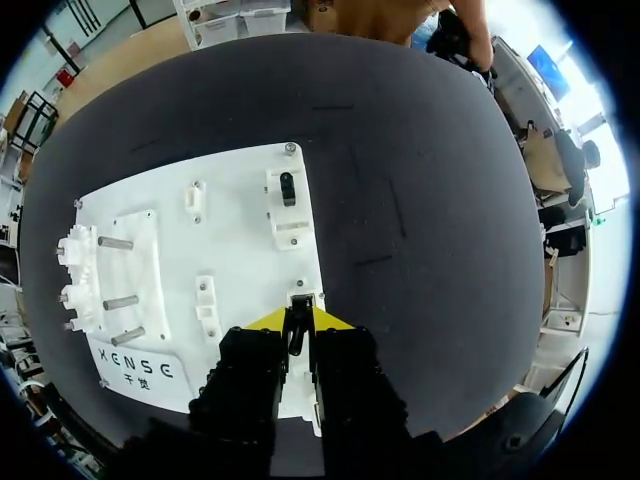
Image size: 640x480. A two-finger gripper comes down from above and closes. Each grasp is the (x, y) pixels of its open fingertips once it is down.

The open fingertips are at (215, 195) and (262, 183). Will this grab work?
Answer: No

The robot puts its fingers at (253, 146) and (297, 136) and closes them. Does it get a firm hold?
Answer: No

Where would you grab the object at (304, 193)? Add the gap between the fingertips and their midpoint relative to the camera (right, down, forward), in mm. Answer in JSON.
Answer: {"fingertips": [[262, 199], [313, 194]], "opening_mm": 36, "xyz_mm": [-14, -26, 146]}

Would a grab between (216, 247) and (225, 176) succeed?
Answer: No

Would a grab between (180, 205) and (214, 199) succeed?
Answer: Yes

